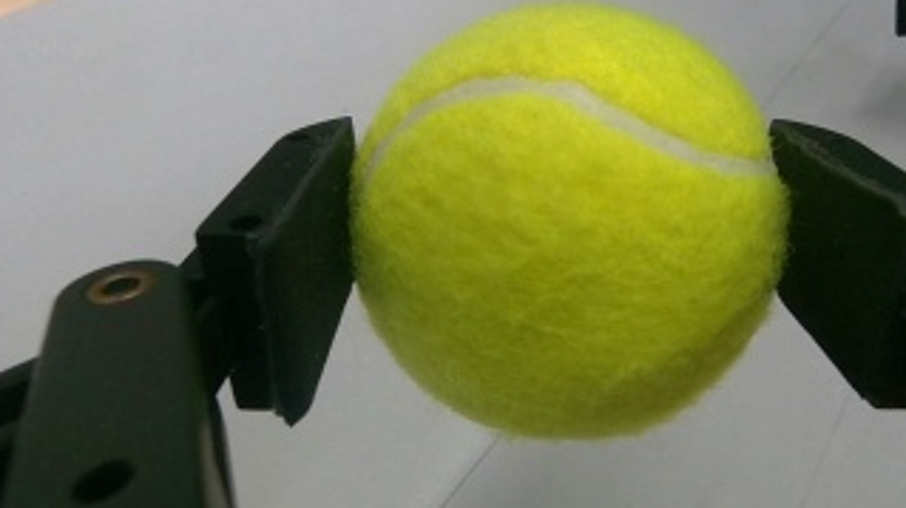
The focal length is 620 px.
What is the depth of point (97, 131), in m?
0.255
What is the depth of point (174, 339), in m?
0.064
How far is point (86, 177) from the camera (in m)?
0.241
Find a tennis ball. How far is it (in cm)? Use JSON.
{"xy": [572, 194], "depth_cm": 7.8}
